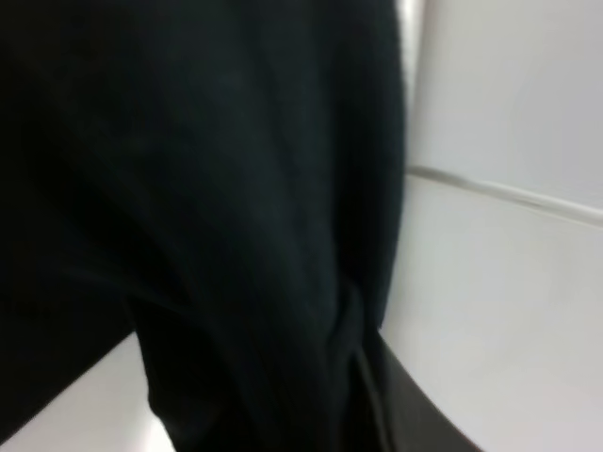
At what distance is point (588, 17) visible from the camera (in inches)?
12.18
